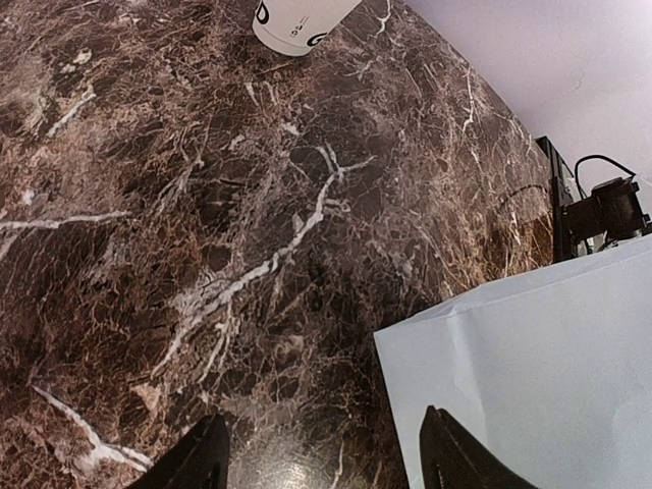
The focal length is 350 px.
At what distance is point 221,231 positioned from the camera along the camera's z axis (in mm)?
199

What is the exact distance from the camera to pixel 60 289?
0.144 metres

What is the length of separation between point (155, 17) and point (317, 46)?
0.152 meters

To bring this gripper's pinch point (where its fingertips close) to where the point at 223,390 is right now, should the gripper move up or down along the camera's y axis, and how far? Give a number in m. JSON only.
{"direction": "down", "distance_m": 0.023}

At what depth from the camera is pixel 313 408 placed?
0.193 meters

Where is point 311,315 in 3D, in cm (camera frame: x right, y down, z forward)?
(-0.4, 4.2, 21.2)

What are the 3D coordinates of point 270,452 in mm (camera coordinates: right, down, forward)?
(-26, 116, 172)

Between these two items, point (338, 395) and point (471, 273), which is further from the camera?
point (471, 273)

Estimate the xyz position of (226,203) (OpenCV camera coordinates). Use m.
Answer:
(-0.055, -0.026, 0.206)

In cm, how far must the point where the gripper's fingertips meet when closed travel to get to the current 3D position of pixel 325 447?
11.8

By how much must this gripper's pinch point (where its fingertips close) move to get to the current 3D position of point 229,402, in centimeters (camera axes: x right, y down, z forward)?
(-5.0, 3.0, 7.9)

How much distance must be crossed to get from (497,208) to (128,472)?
1.365 ft

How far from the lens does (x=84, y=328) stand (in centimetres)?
14.5

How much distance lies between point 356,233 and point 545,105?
56.8 centimetres

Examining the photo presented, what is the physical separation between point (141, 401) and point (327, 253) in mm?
146

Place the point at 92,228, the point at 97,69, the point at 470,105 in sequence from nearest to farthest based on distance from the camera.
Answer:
the point at 92,228, the point at 97,69, the point at 470,105

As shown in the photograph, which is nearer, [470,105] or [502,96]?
[470,105]

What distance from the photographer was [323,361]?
206 mm

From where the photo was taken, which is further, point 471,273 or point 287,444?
point 471,273

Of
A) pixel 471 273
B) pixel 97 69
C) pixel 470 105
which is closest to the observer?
pixel 97 69

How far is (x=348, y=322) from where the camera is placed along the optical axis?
224 millimetres

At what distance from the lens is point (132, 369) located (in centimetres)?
15.2

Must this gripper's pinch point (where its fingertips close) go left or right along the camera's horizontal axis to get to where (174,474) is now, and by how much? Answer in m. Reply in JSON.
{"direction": "left", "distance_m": 0.034}

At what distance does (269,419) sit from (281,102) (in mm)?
219

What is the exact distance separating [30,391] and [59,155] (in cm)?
13.0

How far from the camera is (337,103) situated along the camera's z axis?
283 millimetres

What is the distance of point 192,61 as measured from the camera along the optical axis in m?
0.222
